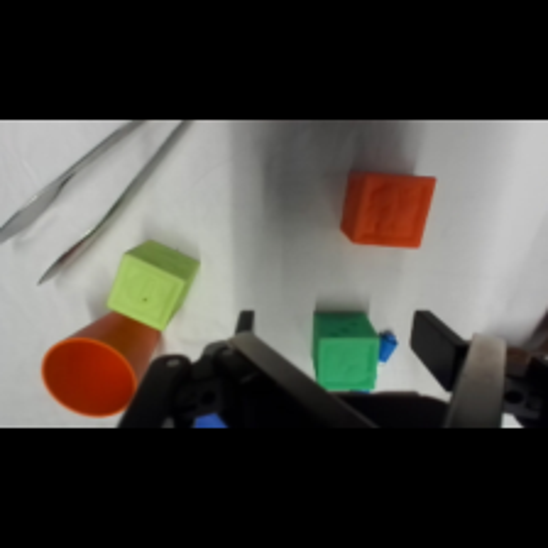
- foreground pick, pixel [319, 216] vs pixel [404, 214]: pixel [404, 214]
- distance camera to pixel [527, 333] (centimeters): 31.4
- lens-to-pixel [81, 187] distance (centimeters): 27.2
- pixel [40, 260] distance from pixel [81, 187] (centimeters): 9.0
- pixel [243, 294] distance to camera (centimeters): 30.4
